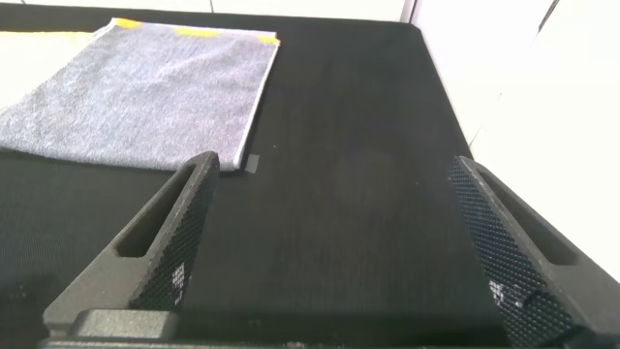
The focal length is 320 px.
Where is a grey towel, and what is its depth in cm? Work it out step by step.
Location: (136, 92)
Endpoints: (39, 85), (257, 104)
Size in pixels = √((257 - 39)² + (104 - 85)²) = 219 px
Physical size ≈ 32.7 cm
Depth = focal length · physical size / size in pixels = 320 · 32.7 / 219 = 47.8 cm
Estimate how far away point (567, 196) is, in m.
0.294
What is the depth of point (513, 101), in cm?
36.3
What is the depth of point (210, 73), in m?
0.508
